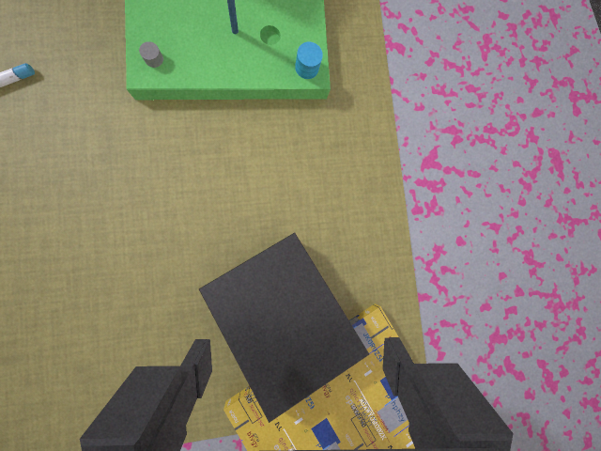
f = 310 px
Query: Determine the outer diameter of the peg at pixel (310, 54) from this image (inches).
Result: 0.6
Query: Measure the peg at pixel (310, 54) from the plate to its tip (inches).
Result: 0.6
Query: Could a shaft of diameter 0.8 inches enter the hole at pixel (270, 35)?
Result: nope
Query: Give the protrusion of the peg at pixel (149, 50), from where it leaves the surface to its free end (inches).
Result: 0.3
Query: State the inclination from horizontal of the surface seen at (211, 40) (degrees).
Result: 0
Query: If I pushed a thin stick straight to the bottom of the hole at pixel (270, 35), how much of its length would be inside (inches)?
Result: 0.2
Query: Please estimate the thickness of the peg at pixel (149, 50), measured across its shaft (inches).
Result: 0.5
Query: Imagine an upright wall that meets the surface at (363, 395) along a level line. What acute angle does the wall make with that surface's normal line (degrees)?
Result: 0
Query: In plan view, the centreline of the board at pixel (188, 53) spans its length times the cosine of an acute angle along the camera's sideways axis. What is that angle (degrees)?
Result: 4
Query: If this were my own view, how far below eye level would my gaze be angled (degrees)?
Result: 82
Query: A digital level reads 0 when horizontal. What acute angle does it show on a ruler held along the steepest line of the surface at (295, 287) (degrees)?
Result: 9
